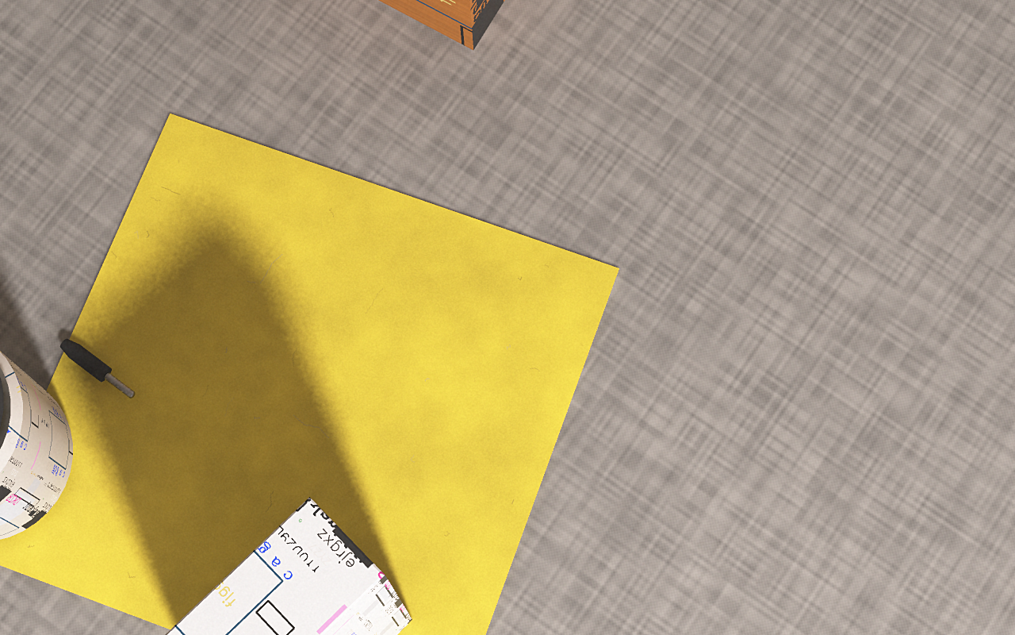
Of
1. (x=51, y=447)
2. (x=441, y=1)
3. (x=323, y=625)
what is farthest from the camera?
(x=441, y=1)

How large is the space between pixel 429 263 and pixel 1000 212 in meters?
0.296

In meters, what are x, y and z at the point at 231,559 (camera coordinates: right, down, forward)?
(-0.136, 0.118, 0.868)

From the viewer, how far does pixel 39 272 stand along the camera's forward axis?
35.86 inches

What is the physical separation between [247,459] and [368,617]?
165 mm

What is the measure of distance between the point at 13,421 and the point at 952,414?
0.453m

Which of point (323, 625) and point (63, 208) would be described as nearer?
point (323, 625)

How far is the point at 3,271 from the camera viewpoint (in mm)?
911

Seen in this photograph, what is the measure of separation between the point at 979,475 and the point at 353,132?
1.194 ft

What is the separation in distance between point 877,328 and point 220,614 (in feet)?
1.247

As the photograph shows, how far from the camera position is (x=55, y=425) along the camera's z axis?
848 mm

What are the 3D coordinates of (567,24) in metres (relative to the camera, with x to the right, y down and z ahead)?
(0.032, -0.156, 0.944)

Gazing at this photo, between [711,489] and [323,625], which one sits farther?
[711,489]

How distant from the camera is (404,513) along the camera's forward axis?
34.38 inches

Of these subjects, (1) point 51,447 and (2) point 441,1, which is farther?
(2) point 441,1

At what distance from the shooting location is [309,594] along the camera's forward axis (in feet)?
2.274

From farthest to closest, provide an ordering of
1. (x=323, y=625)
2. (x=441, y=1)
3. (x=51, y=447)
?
1. (x=441, y=1)
2. (x=51, y=447)
3. (x=323, y=625)

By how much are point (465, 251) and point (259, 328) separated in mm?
112

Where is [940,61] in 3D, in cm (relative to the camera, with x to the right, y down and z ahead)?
(22.9, -13.5, 93.6)

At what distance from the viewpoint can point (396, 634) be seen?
0.856 meters

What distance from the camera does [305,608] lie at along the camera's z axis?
0.692 metres

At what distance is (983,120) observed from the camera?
927 mm

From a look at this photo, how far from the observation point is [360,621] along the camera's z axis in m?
0.735
